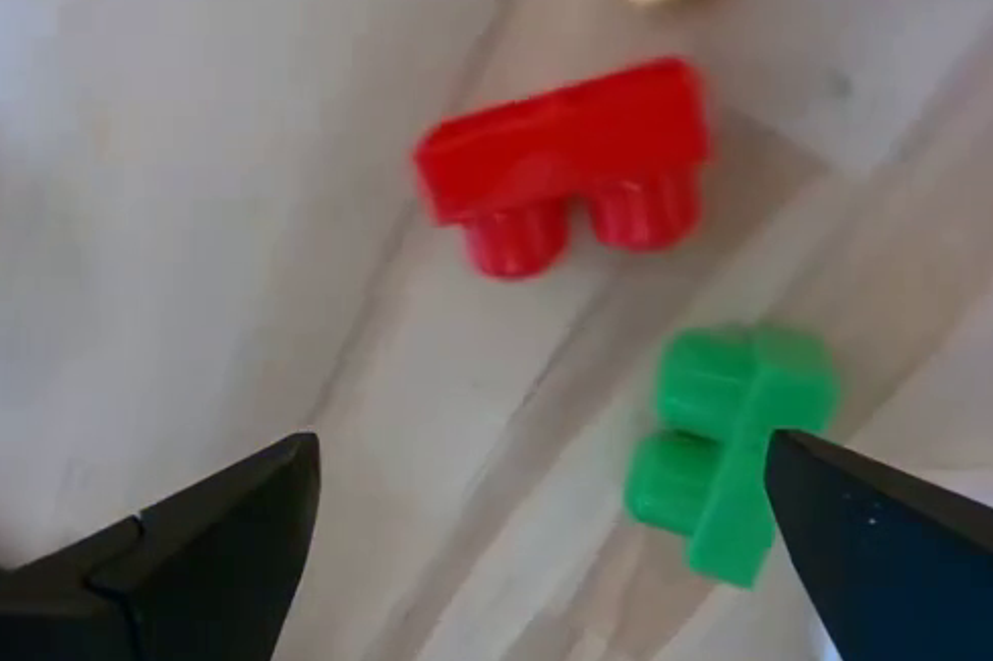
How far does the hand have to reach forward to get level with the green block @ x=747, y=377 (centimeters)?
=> 5.4
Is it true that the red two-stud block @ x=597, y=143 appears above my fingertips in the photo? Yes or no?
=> Yes.
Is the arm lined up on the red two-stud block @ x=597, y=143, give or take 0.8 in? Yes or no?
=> No.
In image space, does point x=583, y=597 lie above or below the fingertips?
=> Below.
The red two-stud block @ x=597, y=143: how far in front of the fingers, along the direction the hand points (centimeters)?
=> 4.9
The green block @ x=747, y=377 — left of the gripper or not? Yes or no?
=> No.
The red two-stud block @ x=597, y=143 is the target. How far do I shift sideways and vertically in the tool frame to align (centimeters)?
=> right by 1.3 / up by 4.7
